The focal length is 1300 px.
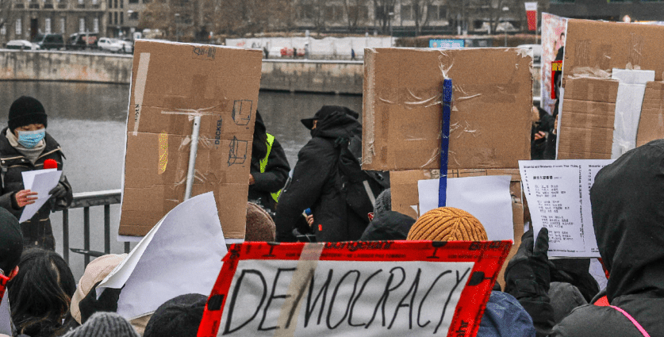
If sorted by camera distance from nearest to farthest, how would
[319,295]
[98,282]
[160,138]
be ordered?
[319,295] < [98,282] < [160,138]

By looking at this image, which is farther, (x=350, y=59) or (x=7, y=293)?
(x=350, y=59)

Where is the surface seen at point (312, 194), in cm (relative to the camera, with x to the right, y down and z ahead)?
(-9, 12, 590)

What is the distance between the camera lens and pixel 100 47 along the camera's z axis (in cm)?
7815

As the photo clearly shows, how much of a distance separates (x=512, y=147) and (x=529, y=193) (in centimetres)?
97

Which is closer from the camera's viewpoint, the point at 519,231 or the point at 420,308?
the point at 420,308

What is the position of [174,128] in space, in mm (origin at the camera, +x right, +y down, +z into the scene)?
(-565, -147, 4672)

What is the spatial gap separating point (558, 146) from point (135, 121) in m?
1.59

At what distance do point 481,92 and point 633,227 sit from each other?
2.42 metres

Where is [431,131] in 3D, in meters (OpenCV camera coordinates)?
(0.37, -0.14, 4.99)

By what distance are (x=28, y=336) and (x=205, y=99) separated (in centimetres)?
182

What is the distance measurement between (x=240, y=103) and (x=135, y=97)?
448mm

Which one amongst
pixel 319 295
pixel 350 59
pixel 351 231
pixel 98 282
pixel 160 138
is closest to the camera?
pixel 319 295

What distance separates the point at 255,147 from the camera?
21.9 ft

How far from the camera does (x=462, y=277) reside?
2349 mm

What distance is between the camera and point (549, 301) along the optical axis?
11.2 feet

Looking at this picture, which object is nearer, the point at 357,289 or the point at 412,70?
the point at 357,289

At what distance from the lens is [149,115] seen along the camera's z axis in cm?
463

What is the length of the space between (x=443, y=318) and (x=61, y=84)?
6841 cm

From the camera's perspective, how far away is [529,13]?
93.3ft

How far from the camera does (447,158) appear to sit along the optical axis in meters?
5.01

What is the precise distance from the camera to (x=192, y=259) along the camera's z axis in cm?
324

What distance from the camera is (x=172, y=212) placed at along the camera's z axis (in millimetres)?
3197
